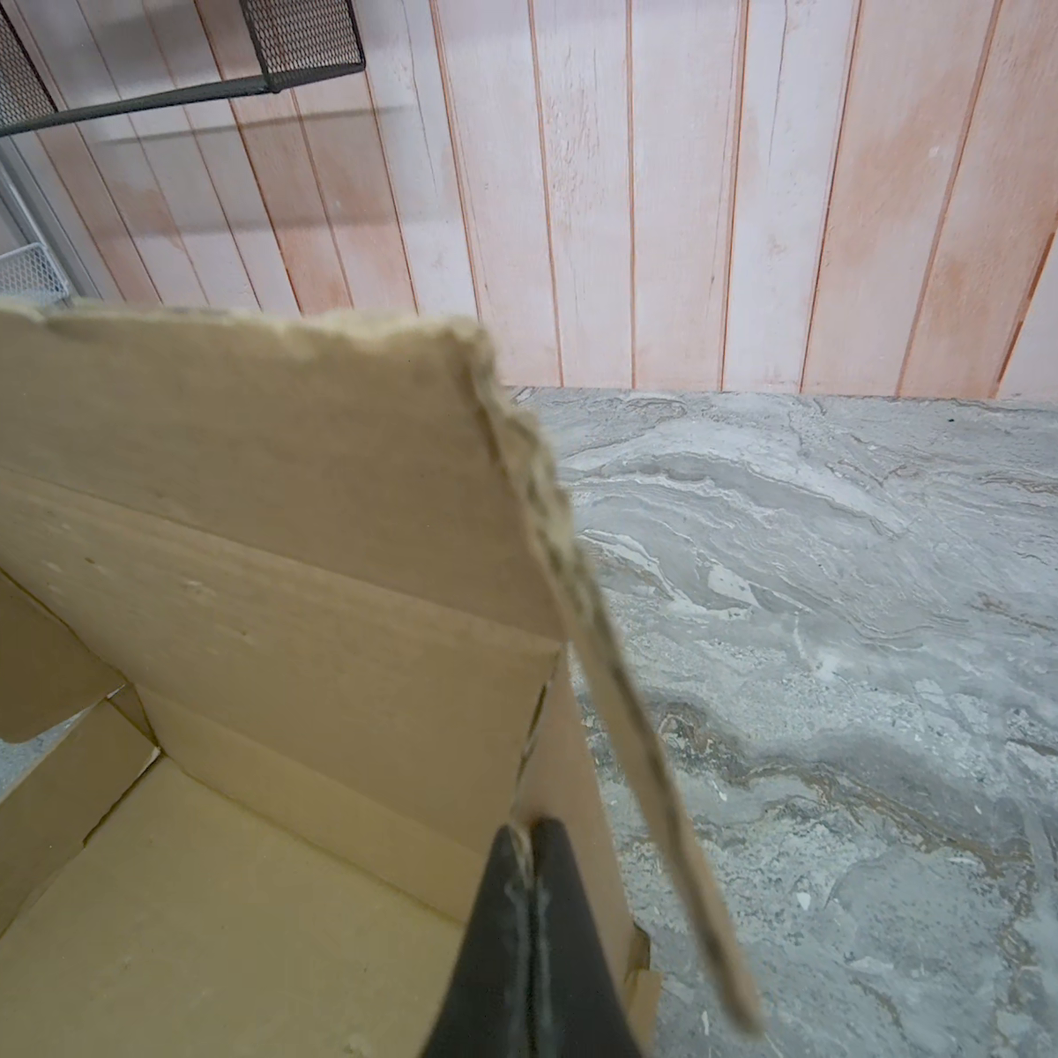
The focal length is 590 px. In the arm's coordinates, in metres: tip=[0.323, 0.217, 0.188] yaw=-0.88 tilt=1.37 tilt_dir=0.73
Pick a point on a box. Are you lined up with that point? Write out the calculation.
Box: at (258, 787)
Where the gripper would land if lowered straight down: below the picture
Error right in the picture ≈ -0.144 m
Error up in the picture ≈ 0.098 m
Picture right, in the arm's axes = (cos(yaw), sin(yaw)) = (cos(-0.88), sin(-0.88)) = (0.637, -0.771)
Picture up, in the arm's axes = (-sin(yaw), cos(yaw)) = (0.771, 0.637)
Move = error right · picture right + error up · picture up = -0.144 · (0.637, -0.771) + 0.098 · (0.771, 0.637) = (-0.016, 0.173) m
Target = tip + move = (0.323, 0.217) + (-0.016, 0.173) = (0.307, 0.390) m
Length of the move = √((-0.016)² + 0.173²) = 0.174 m
Lined up (within 0.02 m)? 0.174 ≥ 0.02, so no
